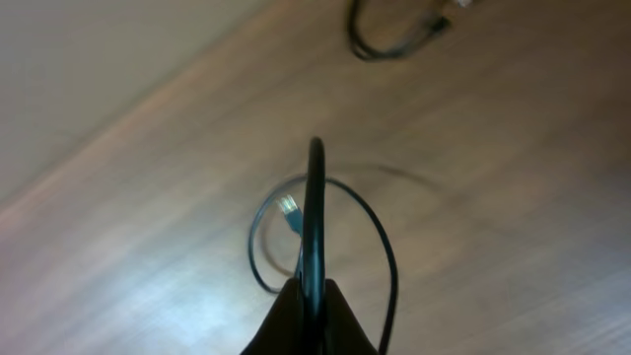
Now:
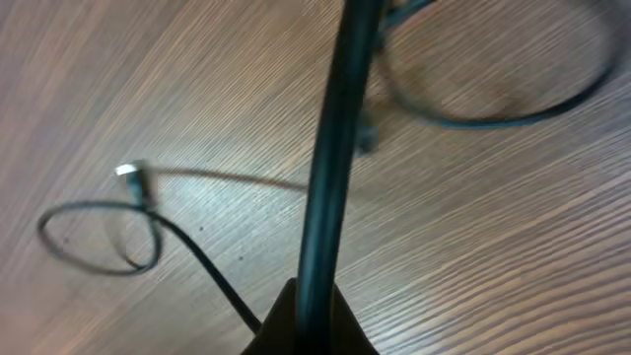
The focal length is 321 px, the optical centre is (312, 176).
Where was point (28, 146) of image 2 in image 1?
[58, 297]
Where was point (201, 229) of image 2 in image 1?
out of view
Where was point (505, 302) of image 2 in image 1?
out of view
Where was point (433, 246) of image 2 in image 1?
out of view
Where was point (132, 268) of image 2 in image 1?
out of view
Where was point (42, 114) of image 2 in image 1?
[82, 276]
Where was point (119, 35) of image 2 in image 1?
[164, 238]
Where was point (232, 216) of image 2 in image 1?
out of view
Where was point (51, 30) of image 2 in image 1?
[114, 222]
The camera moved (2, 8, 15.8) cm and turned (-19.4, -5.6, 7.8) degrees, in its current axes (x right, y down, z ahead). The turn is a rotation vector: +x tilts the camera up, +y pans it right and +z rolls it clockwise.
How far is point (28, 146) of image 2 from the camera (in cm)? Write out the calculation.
Match in image 1: (58, 297)
Lens distortion: small
With the camera's turn undone = (58, 297) rotated by (19.4, 5.6, -7.8) degrees = (131, 206)
Disparity in x = 131 − 28 = 103 px
Pixels from centre = 131 − 312 = -181 px
Depth = (focal length × move right − pixels from centre × move ahead) / disparity = (321 × 2 − (-181) × 15.8) / 103 = (642 − (-2859.8)) / 103 = 3501.8 / 103 = 34.0 cm
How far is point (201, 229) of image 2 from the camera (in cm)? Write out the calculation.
Match in image 1: out of view, so can't triangulate
Depth by eye ≈ 28.6 cm
